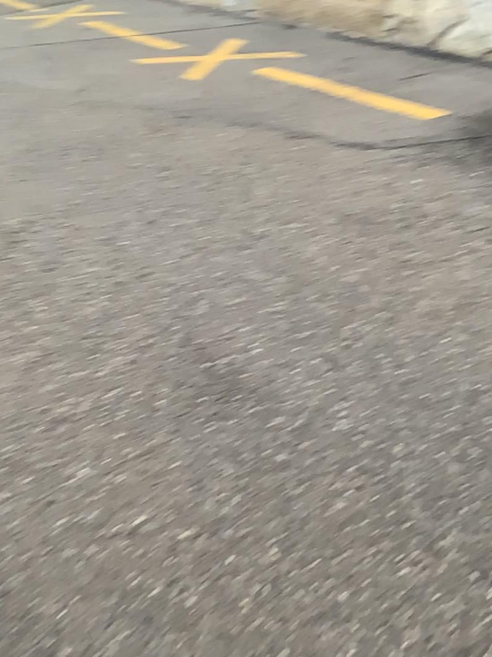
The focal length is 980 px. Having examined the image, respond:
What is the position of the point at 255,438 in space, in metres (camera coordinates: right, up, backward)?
(0.02, -0.27, -2.40)

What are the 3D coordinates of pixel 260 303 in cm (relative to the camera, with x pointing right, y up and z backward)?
(4, 8, -307)

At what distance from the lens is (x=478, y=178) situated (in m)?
3.86

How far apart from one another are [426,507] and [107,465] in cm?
77

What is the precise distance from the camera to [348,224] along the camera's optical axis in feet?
11.7

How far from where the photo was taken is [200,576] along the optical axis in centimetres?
198

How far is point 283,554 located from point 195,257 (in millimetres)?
1636

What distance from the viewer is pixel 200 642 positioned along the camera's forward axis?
5.97 ft

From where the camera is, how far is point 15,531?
217 cm

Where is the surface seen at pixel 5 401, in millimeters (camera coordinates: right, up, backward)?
(-664, -200, -2700)

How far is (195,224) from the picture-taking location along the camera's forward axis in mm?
3751

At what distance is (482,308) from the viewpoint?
9.39ft

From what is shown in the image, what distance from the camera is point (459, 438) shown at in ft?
7.57

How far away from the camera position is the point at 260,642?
180cm
